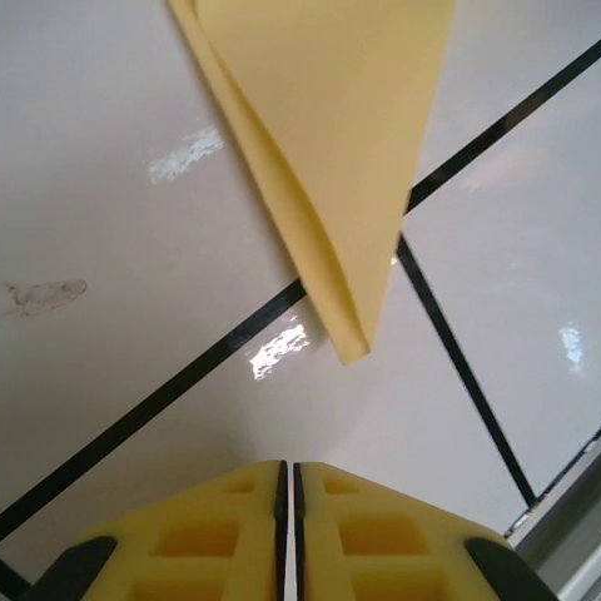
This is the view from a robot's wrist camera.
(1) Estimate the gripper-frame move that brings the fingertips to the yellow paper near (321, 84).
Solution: 0.006 metres right, 0.068 metres up, 0.036 metres forward.
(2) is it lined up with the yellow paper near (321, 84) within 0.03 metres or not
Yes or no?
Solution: No.
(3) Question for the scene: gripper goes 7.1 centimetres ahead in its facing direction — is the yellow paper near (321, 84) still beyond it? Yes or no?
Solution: No.
